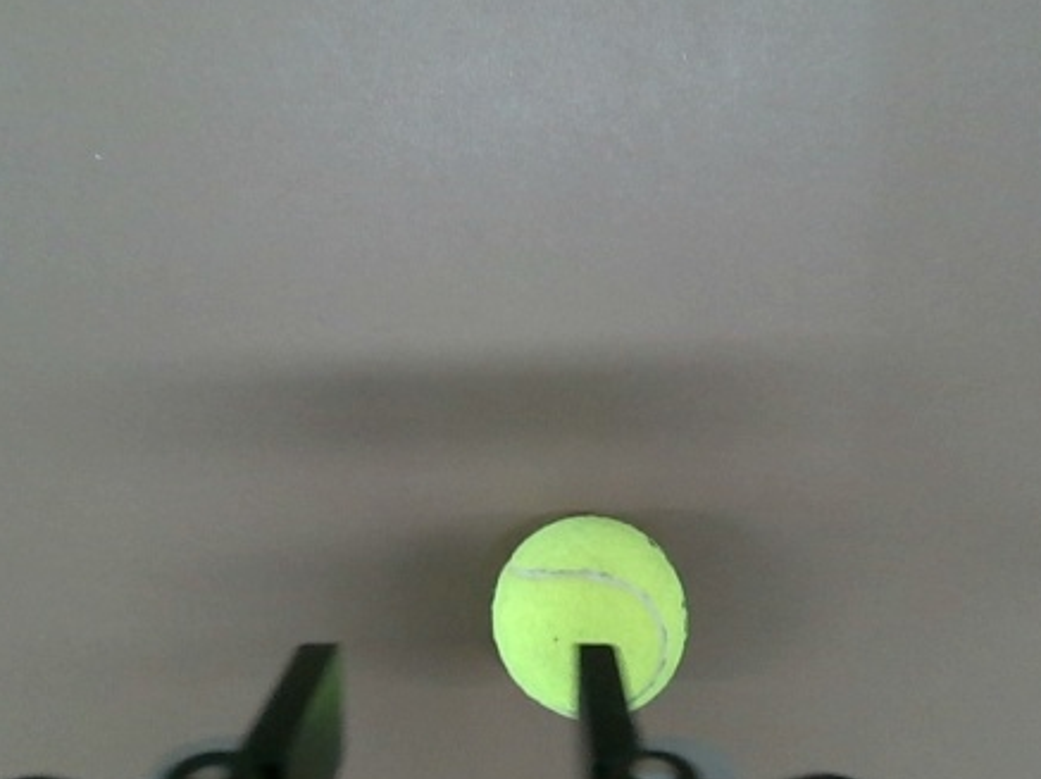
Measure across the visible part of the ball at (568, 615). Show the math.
Actual size ≈ 6.1 cm
Edge pixels: (495, 624), (684, 603)
Apparent size = √((684 - 495)² + (624 - 603)²) = 190 px
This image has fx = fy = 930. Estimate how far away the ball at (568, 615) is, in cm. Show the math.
Distance from the camera = focal length × actual size / apparent size = 930 × 6.1 / 190 = 29.9 cm
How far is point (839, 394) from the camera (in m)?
0.326
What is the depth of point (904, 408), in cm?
32.6
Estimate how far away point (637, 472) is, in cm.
33.1
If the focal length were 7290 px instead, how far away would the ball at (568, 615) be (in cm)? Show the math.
Distance from the camera = focal length × actual size / apparent size = 7290 × 6.1 / 190 = 234.0 cm
